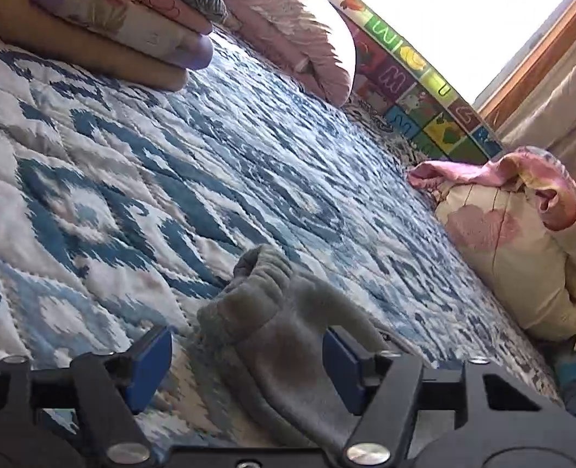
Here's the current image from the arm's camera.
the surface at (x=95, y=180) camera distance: 21.6 centimetres
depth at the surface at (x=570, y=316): 89.2 centimetres
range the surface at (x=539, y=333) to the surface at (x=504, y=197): 39.4 centimetres
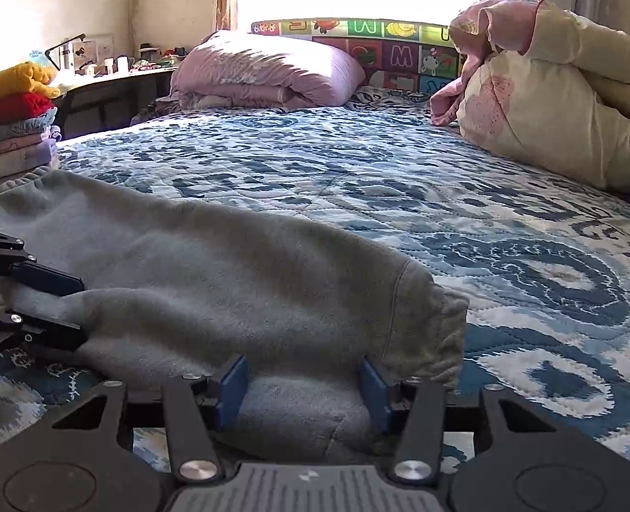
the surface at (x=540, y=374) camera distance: 15.5 centimetres
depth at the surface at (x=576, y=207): 39.0 centimetres
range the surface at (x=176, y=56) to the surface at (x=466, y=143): 180.4 centimetres
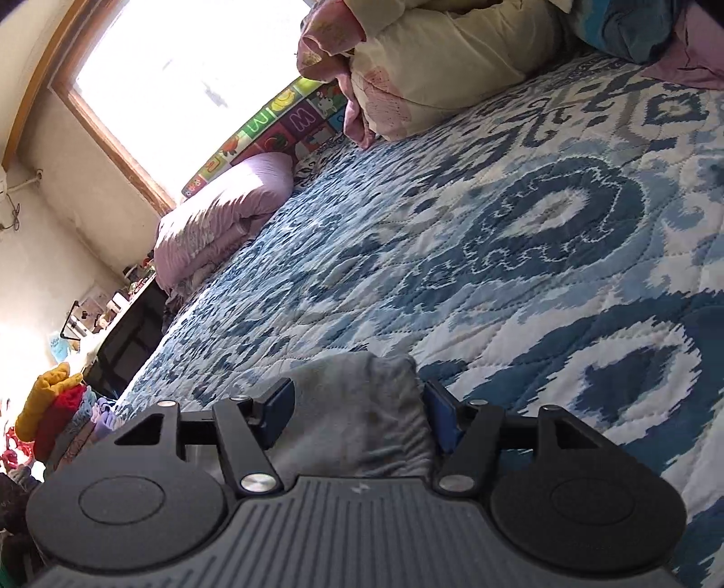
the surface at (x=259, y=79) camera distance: 134.6 centimetres
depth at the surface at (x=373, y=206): 45.9 centimetres
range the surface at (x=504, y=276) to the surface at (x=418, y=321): 6.4 centimetres
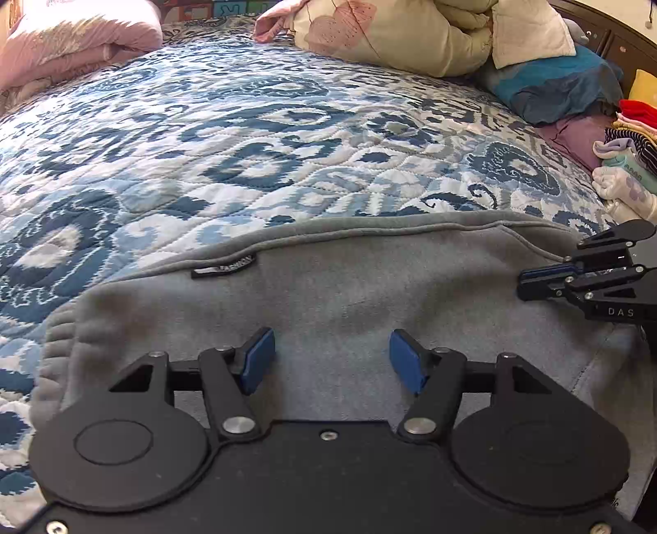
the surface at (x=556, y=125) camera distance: 56.4 centimetres
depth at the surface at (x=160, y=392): 6.9 centimetres
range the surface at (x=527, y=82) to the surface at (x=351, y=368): 88.9 centimetres
